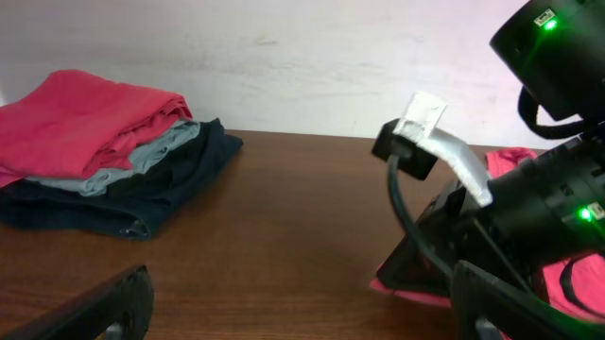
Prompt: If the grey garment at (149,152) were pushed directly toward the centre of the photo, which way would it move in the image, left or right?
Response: right

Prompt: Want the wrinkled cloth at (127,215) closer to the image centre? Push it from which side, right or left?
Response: left

